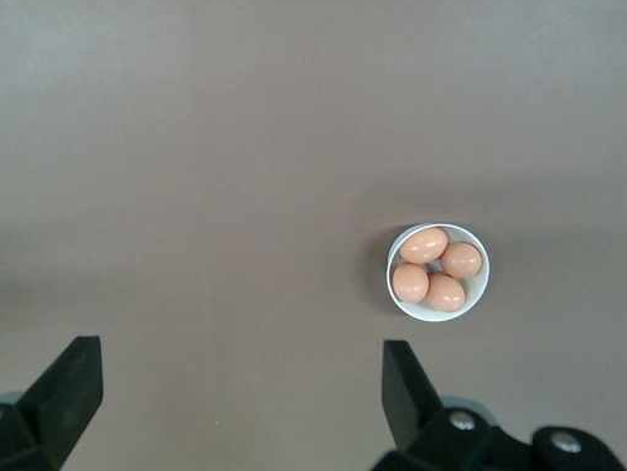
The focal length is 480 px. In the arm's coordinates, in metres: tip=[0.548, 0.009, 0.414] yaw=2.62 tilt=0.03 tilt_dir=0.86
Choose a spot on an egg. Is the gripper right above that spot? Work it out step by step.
Egg: at (428, 244)
Spot straight below the gripper: (267, 173)
Error right in the picture ≈ 0.183 m
Error up in the picture ≈ -0.079 m
Picture right, in the arm's axes = (cos(yaw), sin(yaw)) = (cos(2.62), sin(2.62)) = (-0.867, 0.498)
Picture up, in the arm's axes = (-sin(yaw), cos(yaw)) = (-0.498, -0.867)
Move = error right × picture right + error up × picture up = 0.183 × (-0.867, 0.498) + (-0.079) × (-0.498, -0.867) = (-0.119, 0.160) m
Target = tip + move = (0.548, 0.009) + (-0.119, 0.160) = (0.429, 0.169) m
Distance to move = √((-0.119)² + 0.160²) = 0.199 m
Lined up (within 0.02 m)? 0.199 ≥ 0.02, so no
